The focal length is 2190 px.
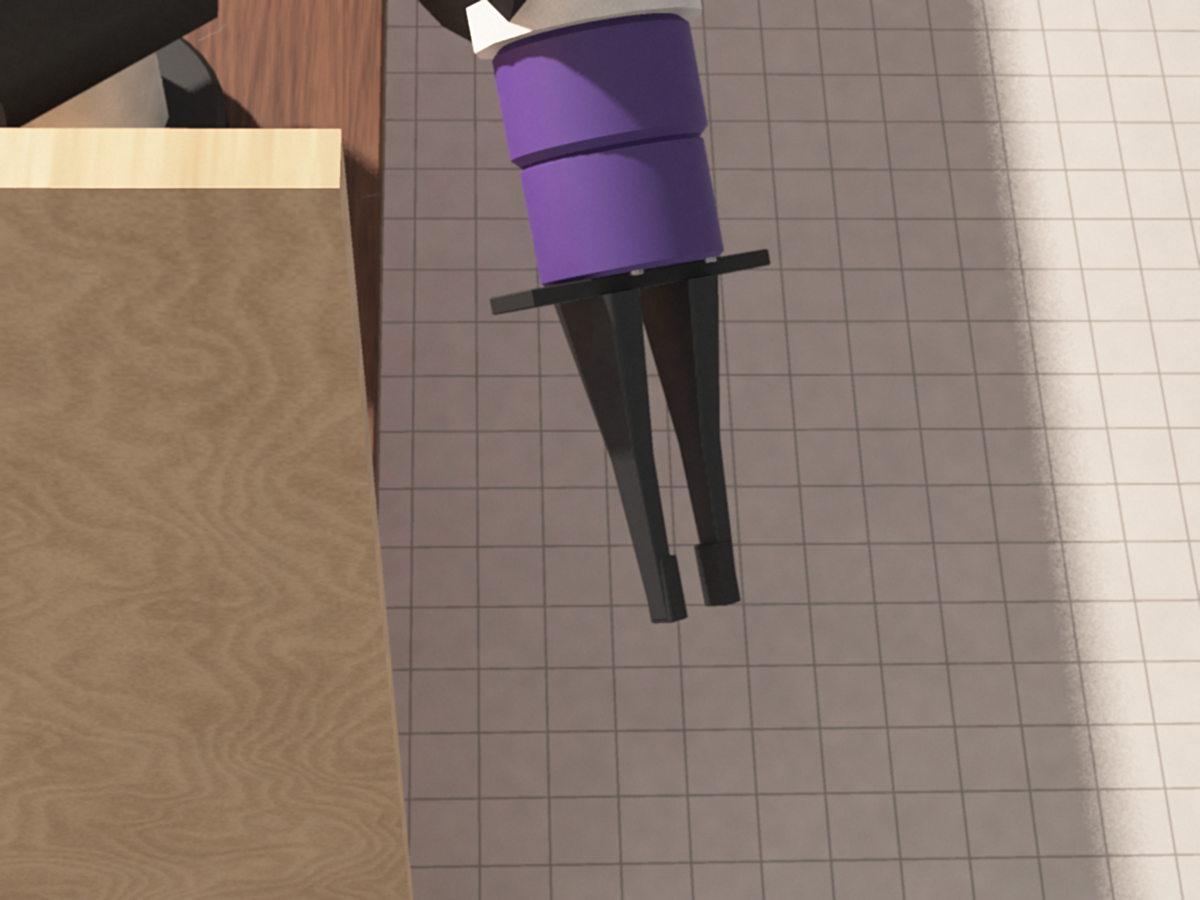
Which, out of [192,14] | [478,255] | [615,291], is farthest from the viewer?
[478,255]

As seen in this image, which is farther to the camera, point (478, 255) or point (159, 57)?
point (478, 255)

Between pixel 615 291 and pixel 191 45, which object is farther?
pixel 191 45

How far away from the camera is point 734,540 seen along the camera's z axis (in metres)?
1.86

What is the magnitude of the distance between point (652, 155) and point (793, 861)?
109.4 cm

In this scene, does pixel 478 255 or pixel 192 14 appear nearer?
pixel 192 14

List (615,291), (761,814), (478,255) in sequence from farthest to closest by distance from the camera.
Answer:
1. (478,255)
2. (761,814)
3. (615,291)

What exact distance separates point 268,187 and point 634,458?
0.623 ft

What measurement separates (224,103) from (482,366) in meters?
0.83

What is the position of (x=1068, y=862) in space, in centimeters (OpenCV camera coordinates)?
(37.2, 32.8, 173.6)

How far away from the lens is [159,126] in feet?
3.54

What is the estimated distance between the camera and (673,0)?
724mm

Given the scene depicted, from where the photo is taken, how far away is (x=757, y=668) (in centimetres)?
180.1

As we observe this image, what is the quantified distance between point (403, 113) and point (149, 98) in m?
1.01

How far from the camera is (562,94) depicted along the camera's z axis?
721mm

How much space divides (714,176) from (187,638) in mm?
1237

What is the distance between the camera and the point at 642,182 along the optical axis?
723mm

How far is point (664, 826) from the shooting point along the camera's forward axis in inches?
68.25

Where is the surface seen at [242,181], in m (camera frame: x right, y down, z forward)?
(-0.098, -0.074, 0.602)

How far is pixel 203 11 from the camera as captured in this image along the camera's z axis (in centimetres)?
100.6

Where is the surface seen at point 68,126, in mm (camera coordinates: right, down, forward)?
(-251, -153, 1034)

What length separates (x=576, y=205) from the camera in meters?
0.73

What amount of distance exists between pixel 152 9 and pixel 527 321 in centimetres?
98.1
